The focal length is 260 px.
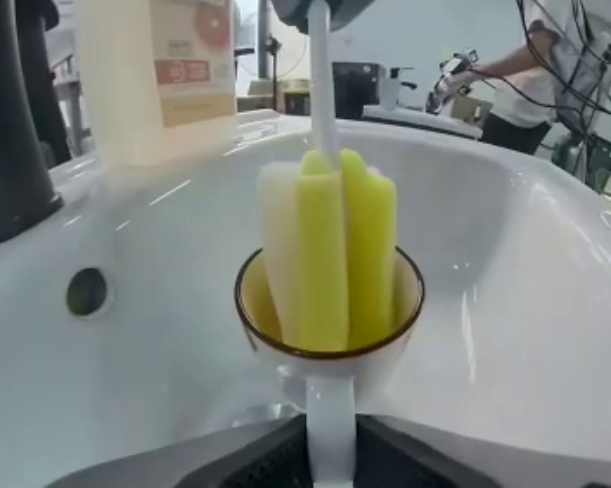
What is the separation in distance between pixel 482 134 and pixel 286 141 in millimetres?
945

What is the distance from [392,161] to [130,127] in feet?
0.752

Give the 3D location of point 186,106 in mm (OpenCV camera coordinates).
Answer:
(-79, -93, 163)

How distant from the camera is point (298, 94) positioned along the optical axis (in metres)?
3.160

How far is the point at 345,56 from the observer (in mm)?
2927

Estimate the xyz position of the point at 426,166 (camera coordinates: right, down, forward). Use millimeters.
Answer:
(123, -83, 253)

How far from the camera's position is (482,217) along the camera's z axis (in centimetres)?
23.1

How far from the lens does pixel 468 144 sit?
26.6 cm

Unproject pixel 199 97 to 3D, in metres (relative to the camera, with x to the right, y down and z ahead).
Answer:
(-0.073, -0.103, 0.170)

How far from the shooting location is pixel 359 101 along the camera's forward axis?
2511mm

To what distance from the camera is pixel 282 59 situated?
3.391 m

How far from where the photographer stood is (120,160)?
159 millimetres

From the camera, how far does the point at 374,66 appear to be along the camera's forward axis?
2.265m

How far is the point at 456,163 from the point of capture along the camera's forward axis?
24.2 centimetres
